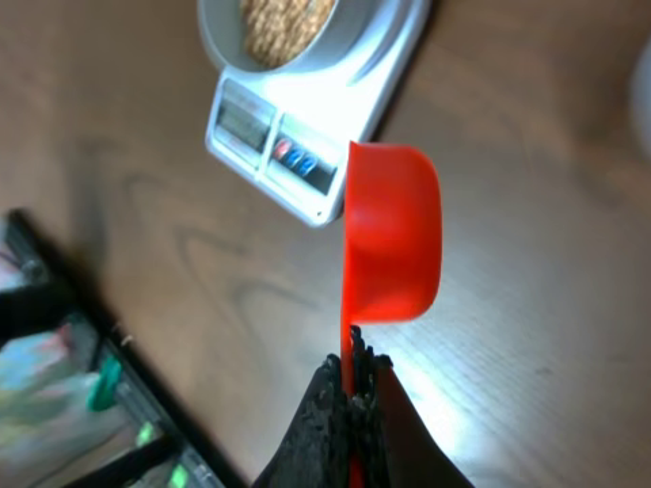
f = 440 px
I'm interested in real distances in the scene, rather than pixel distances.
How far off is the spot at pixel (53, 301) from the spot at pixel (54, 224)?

Best guess: 0.126m.

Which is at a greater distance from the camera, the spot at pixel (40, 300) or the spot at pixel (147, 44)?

That would be the spot at pixel (40, 300).

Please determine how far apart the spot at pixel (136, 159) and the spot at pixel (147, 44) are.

Close to 0.122m.

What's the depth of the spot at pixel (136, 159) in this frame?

Roughly 0.495m from the viewpoint.

